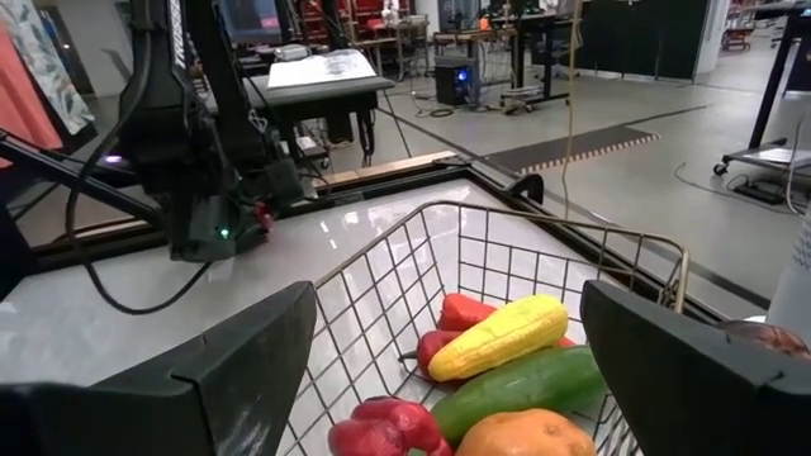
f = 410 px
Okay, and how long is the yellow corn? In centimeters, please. 11.9 cm
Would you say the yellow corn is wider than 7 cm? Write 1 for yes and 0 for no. 0
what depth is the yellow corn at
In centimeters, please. 31.1 cm
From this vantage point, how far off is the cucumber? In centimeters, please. 29.5 cm
